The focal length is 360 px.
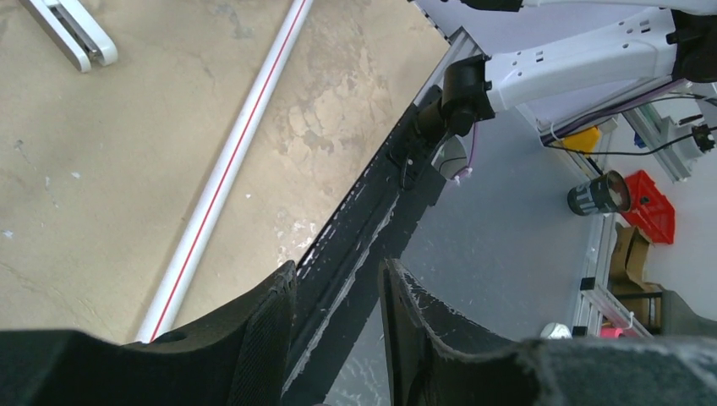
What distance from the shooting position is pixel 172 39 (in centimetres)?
42.7

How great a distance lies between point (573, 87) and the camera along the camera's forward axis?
439 mm

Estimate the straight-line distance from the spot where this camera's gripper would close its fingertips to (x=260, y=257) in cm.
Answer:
29.4

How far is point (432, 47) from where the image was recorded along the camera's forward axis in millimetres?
691

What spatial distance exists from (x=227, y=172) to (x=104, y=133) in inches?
4.88

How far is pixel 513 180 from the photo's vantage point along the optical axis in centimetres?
71.3

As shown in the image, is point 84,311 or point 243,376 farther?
point 84,311

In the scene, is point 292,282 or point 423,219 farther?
point 423,219

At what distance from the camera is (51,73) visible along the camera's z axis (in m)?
0.35

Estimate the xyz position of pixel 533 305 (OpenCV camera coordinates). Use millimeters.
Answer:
(303, 177, 647)

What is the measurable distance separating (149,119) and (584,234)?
850 mm

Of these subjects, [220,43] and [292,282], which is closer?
[292,282]

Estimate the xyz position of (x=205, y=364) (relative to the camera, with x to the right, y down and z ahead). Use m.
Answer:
(-0.024, 0.023, 0.053)

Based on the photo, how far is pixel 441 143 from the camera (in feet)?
1.91

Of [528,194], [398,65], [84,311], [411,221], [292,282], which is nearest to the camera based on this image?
[292,282]

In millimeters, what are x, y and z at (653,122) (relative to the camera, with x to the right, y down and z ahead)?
(855, -250, 1061)

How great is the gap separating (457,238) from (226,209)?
1.177 ft

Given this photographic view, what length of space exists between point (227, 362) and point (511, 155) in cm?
75.2

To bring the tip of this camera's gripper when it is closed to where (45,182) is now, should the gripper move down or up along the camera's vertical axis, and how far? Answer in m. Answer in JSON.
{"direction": "up", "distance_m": 0.047}

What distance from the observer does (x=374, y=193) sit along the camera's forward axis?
0.52 meters

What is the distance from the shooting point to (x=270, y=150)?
1.504 feet

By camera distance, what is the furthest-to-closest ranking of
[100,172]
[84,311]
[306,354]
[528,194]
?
[528,194], [306,354], [100,172], [84,311]

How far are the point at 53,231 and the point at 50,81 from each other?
0.15 metres

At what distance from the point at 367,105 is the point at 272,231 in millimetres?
256

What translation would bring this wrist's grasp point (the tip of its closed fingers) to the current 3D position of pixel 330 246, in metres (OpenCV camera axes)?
(-0.035, 0.026, 0.316)

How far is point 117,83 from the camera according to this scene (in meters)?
0.38

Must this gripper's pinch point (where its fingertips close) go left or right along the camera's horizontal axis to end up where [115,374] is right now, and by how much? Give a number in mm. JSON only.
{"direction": "left", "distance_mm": 19}
